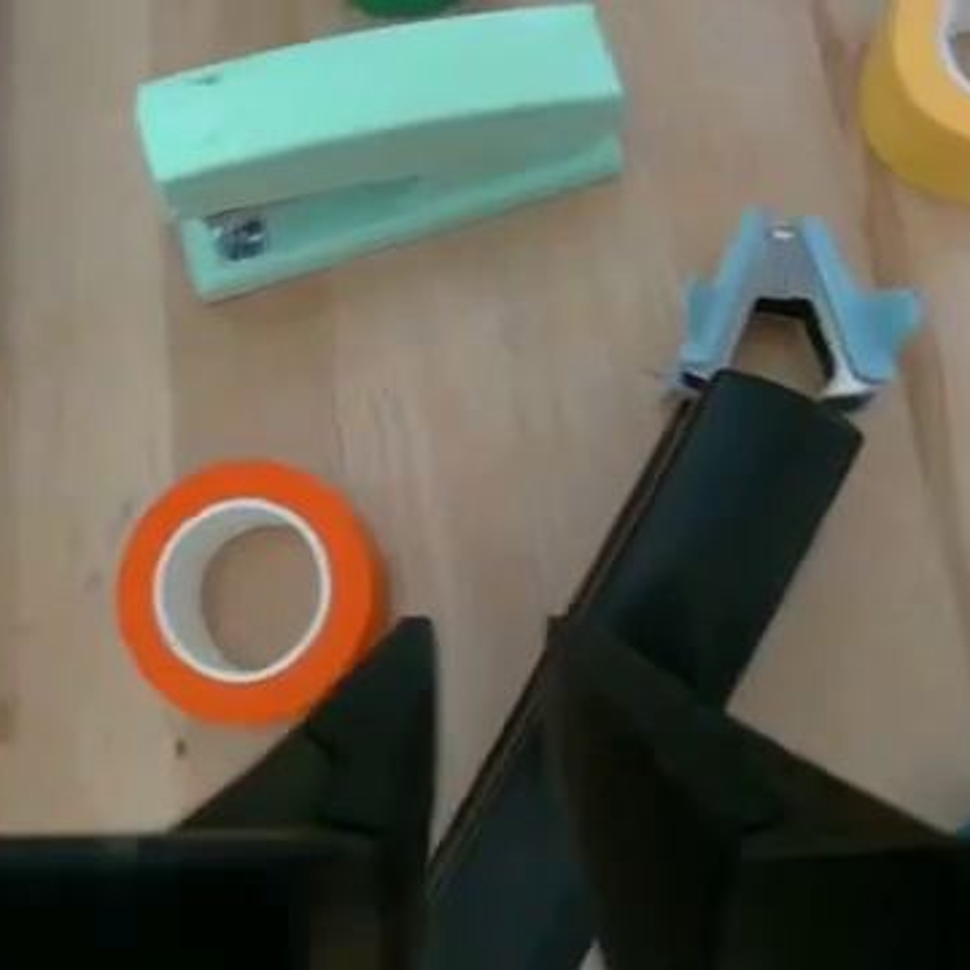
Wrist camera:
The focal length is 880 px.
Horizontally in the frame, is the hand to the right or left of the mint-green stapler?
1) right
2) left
1

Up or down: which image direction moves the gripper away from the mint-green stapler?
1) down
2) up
1

